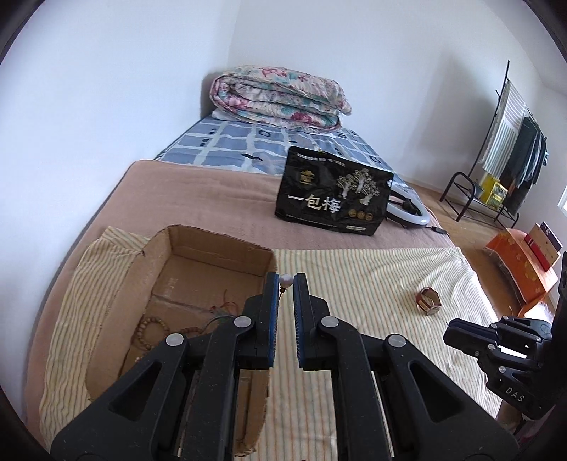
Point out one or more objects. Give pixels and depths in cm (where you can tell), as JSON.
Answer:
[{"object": "clothes rack", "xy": [507, 151]}, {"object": "folded floral quilt", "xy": [280, 94], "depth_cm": 96.9}, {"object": "orange box", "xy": [520, 265]}, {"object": "open cardboard box", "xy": [212, 244], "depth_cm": 29.7}, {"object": "small white pearl earring", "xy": [286, 280]}]

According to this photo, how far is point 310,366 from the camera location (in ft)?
0.217

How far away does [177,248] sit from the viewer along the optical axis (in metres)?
0.305

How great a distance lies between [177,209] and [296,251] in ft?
0.818

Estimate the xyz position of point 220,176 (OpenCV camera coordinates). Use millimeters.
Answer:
(-160, -121, 529)

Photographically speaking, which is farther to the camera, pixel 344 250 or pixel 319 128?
pixel 319 128

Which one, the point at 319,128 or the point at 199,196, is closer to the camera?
the point at 199,196

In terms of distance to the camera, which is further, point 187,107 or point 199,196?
point 187,107

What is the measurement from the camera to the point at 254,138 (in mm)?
860

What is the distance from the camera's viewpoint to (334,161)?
411 millimetres

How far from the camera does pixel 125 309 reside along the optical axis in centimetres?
19.1

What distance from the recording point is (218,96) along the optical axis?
0.906 m

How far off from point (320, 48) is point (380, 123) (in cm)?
76.9

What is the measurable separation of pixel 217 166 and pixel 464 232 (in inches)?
76.63

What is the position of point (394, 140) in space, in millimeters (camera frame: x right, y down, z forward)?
(944, -717, 1611)

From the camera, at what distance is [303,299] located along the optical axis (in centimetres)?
9.3

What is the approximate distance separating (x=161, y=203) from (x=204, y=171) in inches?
6.48

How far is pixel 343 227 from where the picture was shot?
45.8 cm
